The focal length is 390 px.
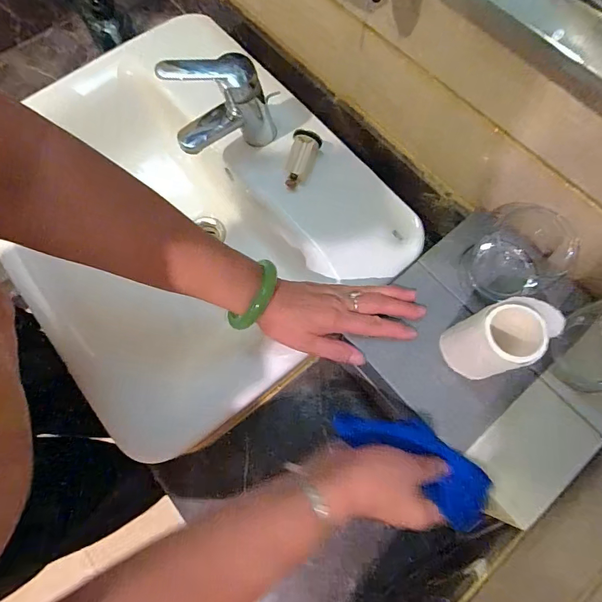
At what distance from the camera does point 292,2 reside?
524 millimetres

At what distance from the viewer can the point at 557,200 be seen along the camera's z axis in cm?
38.5

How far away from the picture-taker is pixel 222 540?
10.82 inches

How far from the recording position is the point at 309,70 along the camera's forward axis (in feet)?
1.912

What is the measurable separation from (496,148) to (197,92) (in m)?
0.424

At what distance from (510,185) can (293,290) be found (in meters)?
0.254

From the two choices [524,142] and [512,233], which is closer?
[524,142]

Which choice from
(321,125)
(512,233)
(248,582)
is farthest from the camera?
(321,125)

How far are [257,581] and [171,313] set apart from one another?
1.125 feet

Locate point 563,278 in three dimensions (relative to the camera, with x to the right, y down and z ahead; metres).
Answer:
(0.276, -0.024, 0.416)

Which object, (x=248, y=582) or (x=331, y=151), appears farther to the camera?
(x=331, y=151)

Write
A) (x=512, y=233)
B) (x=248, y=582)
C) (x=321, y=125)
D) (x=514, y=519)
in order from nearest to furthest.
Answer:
(x=248, y=582)
(x=514, y=519)
(x=512, y=233)
(x=321, y=125)

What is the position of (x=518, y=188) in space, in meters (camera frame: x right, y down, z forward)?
(0.226, -0.117, 0.411)

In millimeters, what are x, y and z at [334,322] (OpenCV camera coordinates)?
(33, 21, 390)

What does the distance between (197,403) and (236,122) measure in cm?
33.9

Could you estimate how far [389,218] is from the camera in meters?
0.488

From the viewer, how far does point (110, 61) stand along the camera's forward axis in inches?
23.63

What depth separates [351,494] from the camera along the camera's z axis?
0.302 m

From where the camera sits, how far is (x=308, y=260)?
49.5 cm

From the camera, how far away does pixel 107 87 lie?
596 mm

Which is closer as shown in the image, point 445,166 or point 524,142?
point 524,142

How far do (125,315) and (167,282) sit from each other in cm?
21.1

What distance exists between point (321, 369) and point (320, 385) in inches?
0.84
